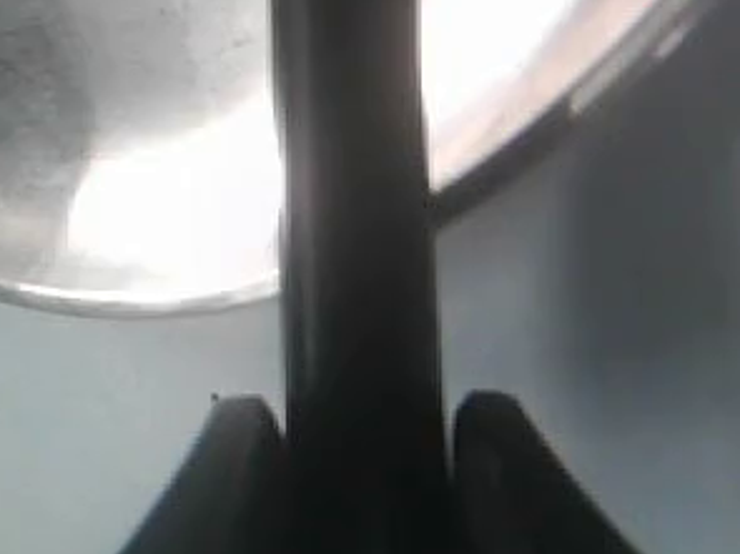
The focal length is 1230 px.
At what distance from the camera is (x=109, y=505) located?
212mm

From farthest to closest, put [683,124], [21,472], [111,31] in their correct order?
[21,472], [111,31], [683,124]

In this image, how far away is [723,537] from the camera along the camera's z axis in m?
0.147

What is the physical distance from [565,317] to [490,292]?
11 millimetres

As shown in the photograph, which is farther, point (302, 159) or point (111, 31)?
point (111, 31)

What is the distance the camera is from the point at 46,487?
22.0cm

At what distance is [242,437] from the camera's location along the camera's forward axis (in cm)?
10.9

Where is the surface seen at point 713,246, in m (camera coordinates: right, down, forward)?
(0.038, -0.003, 0.137)

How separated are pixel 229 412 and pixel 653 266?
0.180 ft

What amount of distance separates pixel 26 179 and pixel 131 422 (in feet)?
0.146

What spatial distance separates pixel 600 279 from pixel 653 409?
0.054ft

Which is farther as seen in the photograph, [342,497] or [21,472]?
[21,472]

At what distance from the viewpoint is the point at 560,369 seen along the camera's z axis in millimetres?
153

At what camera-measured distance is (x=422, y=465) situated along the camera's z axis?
110mm

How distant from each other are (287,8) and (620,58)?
40 mm

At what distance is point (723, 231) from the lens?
0.136 meters

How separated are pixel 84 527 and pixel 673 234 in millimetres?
124

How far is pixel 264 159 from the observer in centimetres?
16.3

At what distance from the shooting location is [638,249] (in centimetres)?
14.2

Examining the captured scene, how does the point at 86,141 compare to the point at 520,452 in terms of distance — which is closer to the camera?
the point at 520,452

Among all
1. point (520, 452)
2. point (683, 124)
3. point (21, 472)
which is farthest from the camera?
point (21, 472)

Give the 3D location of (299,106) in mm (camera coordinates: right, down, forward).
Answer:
(-6, -15, 110)

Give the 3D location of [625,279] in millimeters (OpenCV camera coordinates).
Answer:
(30, 0, 144)
